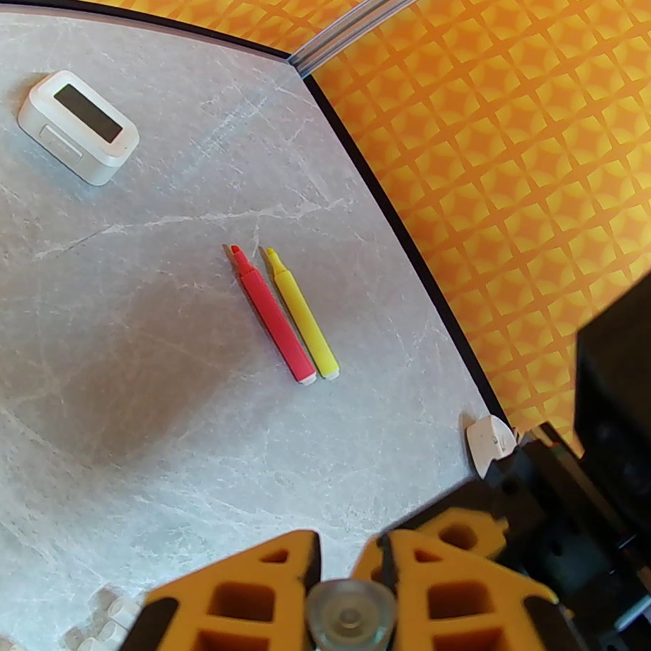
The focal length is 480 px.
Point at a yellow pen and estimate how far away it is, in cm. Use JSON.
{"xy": [286, 284], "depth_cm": 39.4}
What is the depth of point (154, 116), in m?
0.36
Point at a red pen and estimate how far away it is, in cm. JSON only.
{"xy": [267, 307], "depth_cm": 36.5}
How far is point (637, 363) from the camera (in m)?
0.07
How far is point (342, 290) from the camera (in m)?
0.49
